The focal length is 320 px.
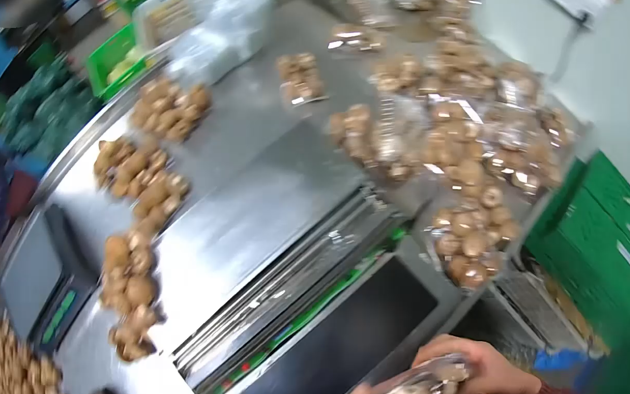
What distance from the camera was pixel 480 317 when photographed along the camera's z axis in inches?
51.05

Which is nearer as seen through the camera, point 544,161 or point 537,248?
point 544,161

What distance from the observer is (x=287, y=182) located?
56.5 centimetres

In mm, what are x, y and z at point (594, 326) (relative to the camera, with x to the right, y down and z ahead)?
(950, 463, 711)

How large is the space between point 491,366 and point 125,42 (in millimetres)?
2954

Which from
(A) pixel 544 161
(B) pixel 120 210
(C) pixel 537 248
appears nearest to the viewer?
(A) pixel 544 161

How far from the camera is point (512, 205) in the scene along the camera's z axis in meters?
0.643

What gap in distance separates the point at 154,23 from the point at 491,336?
2442mm

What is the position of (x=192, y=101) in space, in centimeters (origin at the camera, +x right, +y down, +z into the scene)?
(-34.3, -25.7, 79.8)

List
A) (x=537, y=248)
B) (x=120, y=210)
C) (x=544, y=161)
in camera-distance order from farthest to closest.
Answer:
(x=537, y=248), (x=120, y=210), (x=544, y=161)

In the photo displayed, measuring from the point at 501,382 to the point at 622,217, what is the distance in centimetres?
86.3

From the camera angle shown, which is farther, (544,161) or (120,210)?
(120,210)

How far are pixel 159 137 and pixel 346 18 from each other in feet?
2.262

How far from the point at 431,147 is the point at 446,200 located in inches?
5.50

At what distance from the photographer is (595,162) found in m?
0.717

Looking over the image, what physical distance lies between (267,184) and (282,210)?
0.189 feet

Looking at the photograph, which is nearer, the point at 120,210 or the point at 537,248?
the point at 120,210

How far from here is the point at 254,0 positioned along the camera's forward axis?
0.713 metres

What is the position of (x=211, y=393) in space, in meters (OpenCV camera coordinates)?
(-0.195, 0.330, 0.453)

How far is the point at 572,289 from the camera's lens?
2.444 feet

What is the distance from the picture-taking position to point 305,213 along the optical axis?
543mm

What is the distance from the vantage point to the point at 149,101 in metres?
0.790

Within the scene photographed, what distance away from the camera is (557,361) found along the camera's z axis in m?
1.085
